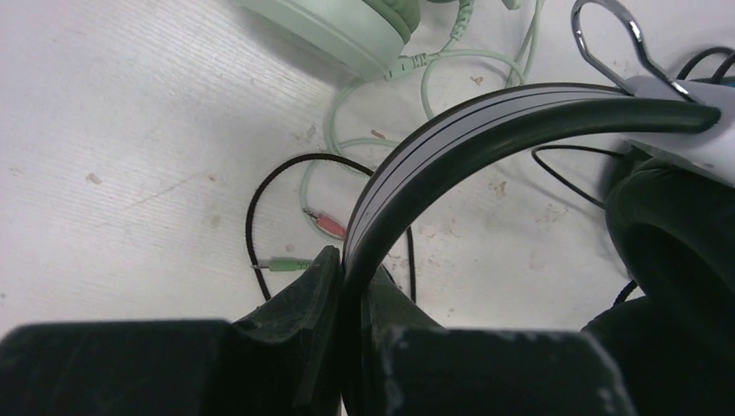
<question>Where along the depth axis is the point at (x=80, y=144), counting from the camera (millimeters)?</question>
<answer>233 mm.</answer>
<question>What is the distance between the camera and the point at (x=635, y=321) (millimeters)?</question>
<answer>174 mm.</answer>
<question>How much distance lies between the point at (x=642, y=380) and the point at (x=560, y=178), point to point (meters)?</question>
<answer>0.230 m.</answer>
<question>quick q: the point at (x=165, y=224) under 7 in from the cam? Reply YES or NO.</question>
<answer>NO.</answer>
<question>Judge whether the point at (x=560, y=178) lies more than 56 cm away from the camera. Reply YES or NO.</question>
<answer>NO.</answer>
